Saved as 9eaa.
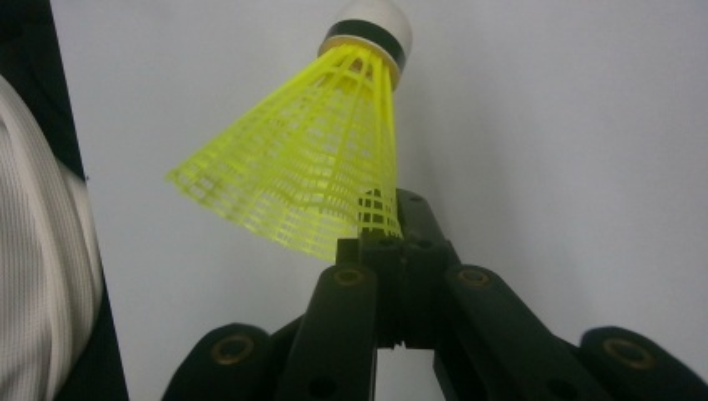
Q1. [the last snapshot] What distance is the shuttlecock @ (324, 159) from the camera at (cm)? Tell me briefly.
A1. 9.0 cm or so.

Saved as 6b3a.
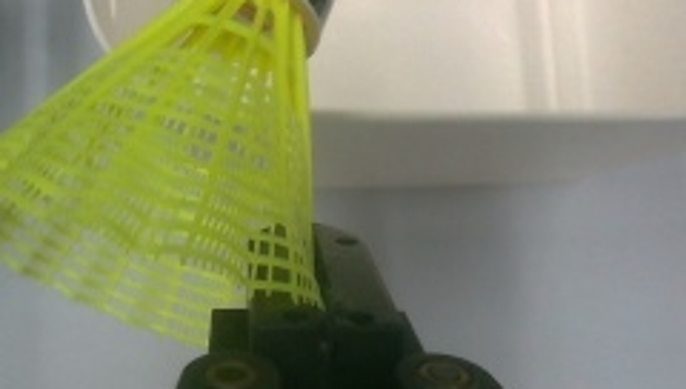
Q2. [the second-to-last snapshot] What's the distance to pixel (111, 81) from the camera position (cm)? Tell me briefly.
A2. I'd estimate 21.4 cm.

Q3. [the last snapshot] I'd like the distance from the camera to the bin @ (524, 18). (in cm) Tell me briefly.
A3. I'd estimate 35.5 cm.

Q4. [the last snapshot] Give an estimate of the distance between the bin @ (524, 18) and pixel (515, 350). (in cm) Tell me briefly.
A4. 17.4 cm

